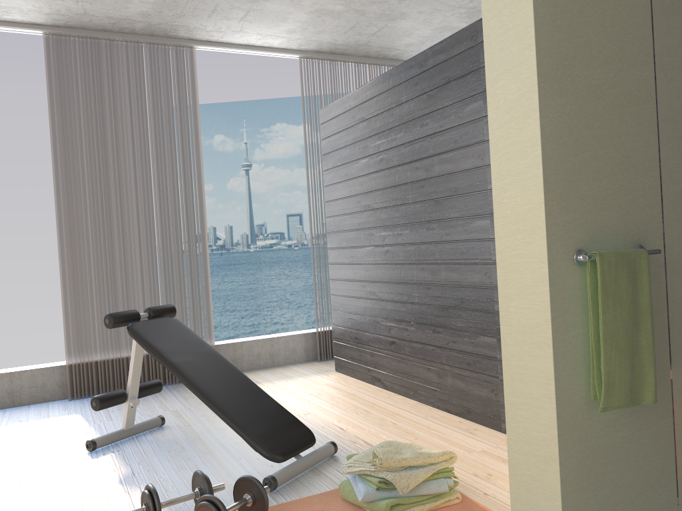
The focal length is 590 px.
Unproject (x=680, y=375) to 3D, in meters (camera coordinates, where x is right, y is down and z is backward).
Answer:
(0.73, 0.26, -1.27)

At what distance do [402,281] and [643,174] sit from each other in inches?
86.7

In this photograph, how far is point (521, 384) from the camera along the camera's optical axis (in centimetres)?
167

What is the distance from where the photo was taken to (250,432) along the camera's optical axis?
8.78ft

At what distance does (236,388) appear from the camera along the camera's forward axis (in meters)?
2.94

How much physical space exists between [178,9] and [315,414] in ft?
9.67

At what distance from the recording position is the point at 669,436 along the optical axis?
69.5 inches

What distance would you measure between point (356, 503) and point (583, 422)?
1.03 m

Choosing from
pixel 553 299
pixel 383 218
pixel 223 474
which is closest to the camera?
pixel 553 299

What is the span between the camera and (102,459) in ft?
10.0

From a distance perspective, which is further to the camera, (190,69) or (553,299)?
(190,69)

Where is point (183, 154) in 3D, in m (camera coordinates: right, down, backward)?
(-1.28, -0.83, -4.81)

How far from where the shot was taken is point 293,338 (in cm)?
526

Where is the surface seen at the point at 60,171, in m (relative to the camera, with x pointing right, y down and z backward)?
(-2.08, -0.62, -4.37)

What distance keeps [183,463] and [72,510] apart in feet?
1.89

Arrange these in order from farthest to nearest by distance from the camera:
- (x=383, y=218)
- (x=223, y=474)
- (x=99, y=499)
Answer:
1. (x=383, y=218)
2. (x=223, y=474)
3. (x=99, y=499)

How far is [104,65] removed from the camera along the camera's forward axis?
4.52 metres

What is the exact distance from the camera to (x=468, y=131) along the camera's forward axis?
124 inches

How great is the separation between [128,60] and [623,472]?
172 inches

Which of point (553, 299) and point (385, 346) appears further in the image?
point (385, 346)

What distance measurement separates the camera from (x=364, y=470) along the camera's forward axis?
227 centimetres

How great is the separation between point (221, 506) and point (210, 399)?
0.80 m
